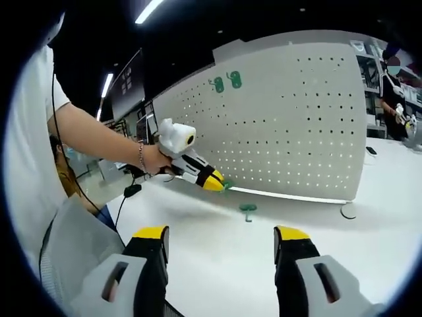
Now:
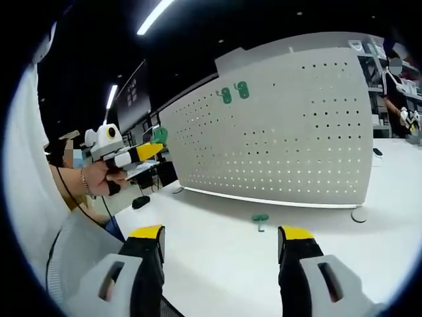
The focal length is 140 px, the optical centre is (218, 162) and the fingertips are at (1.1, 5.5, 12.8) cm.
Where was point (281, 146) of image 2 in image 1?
[272, 137]
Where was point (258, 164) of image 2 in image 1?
[248, 153]
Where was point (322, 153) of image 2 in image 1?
[313, 146]
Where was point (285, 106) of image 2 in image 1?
[278, 97]
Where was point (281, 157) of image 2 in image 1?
[271, 148]
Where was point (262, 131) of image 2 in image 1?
[253, 121]
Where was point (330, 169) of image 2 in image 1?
[321, 163]
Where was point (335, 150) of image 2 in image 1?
[326, 144]
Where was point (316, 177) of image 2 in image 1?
[306, 170]
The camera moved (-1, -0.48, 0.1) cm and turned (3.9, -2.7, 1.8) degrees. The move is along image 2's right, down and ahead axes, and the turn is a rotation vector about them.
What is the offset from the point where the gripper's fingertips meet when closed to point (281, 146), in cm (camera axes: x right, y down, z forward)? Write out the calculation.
Same point in image 1: (272, 137)
Lens distortion: small
Corrected for the turn = (272, 137) rotated by (-3.9, 2.7, -1.8) degrees = (278, 145)
Parallax in x = 278 - 281 = -3 px, too small to triangulate
Estimated depth ≈ 30.2 cm
Right of the camera ≈ 14.7 cm
Down from the camera ≈ -3.6 cm
Offset = (right, down, depth) - fingertips = (14.7, -3.6, 30.2) - (1.1, 5.5, 12.8) = (13.6, -9.1, 17.4) cm
If I closed now, would that point be between the fingertips? no
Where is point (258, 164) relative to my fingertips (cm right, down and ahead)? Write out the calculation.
Same point in image 1: (248, 153)
Lens distortion: small
Corrected for the turn = (248, 153) rotated by (-3.9, 2.7, -1.8) degrees = (255, 161)
Parallax in x = 255 - 258 = -3 px, too small to triangulate
Estimated depth ≈ 35.7 cm
Right of the camera ≈ 10.5 cm
Down from the camera ≈ 0.5 cm
Offset = (right, down, depth) - fingertips = (10.5, 0.5, 35.7) - (1.1, 5.5, 12.8) = (9.4, -5.0, 22.9) cm
If I closed now, would that point be between the fingertips? no
